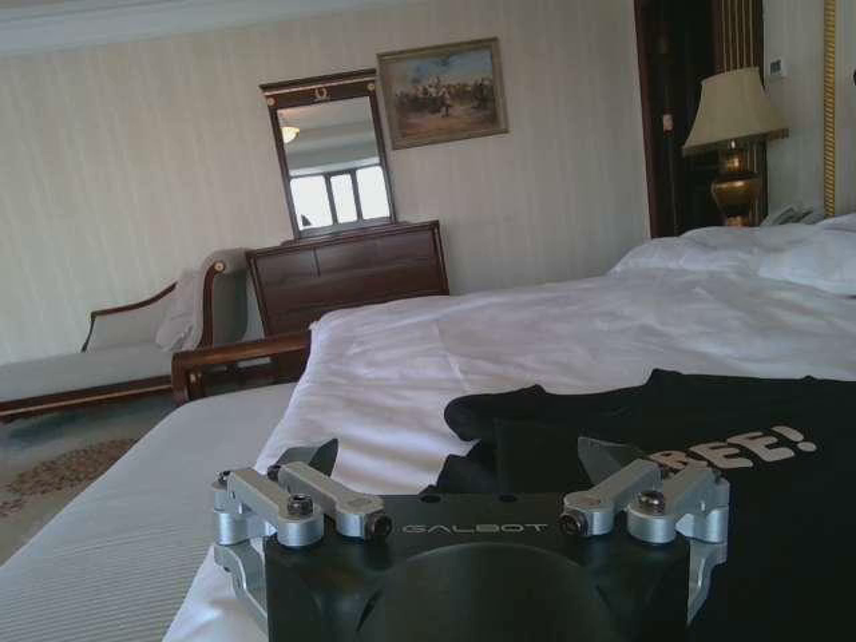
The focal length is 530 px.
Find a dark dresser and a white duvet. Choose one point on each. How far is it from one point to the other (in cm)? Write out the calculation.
Dark dresser: at (308, 277), depth ≈ 312.2 cm
White duvet: at (712, 301), depth ≈ 101.1 cm
Gap across the image ≈ 129.0 cm
Depth gap = 312.2 − 101.1 = 211.1 cm
Straight-line distance = √(gap across the image² + depth gap²) = √(129.0² + 211.1²) = 247.4 cm
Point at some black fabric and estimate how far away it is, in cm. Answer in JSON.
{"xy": [785, 574], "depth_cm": 33.4}
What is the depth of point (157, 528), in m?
0.869
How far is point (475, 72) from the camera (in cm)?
345.5
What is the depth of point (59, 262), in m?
3.414
